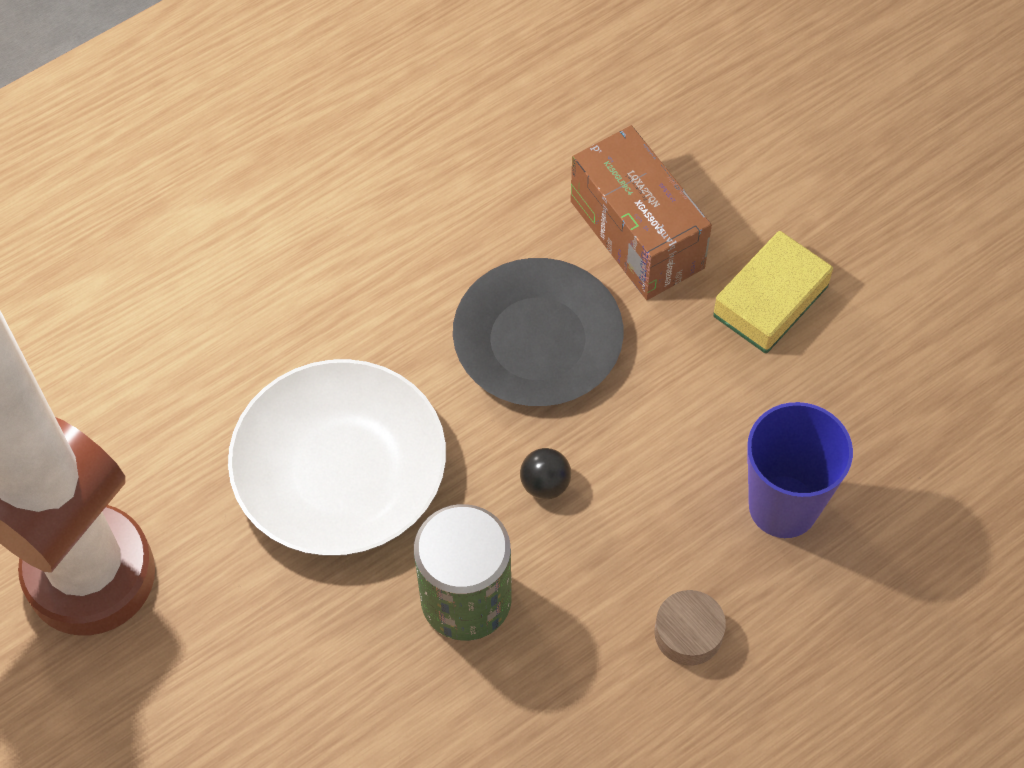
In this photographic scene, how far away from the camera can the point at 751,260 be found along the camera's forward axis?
5.374ft

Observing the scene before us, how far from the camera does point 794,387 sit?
1615 mm

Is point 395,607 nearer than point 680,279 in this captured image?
Yes

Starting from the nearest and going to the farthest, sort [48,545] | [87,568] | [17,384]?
[17,384]
[48,545]
[87,568]

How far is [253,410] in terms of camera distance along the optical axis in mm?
1574

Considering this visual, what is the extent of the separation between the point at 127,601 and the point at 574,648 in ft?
1.177

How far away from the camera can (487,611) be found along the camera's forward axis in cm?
146.1

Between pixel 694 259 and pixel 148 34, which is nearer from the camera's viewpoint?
pixel 694 259

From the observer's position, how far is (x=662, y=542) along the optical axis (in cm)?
154.8

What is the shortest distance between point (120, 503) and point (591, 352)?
42.0 cm

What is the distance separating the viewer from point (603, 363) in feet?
5.282

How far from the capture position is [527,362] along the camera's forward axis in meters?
1.624

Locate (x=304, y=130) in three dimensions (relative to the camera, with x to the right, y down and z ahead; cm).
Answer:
(-19.3, -23.6, 174.6)

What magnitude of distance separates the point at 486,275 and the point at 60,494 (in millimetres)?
461

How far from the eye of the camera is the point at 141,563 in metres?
1.505

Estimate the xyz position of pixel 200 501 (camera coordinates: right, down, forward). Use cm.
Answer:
(-26.1, 9.8, 156.8)

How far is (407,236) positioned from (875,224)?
423 millimetres
